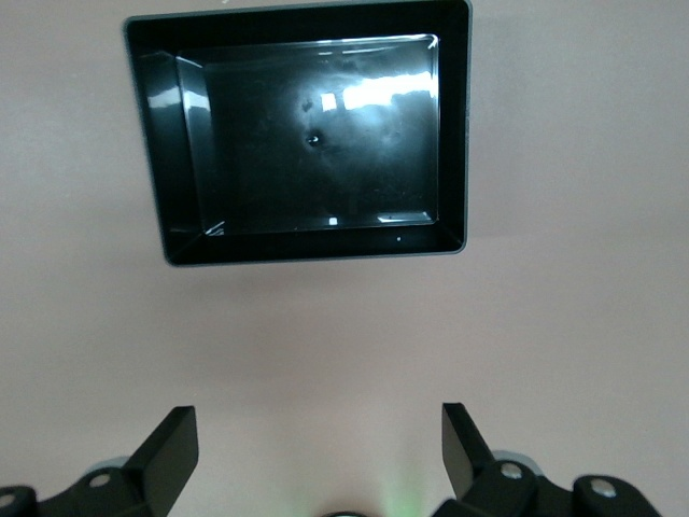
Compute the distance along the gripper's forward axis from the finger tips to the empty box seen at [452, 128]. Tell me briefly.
About 30.9 centimeters along the axis.
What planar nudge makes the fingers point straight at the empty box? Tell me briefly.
Translate 12.9 centimeters right and 16.8 centimeters up.
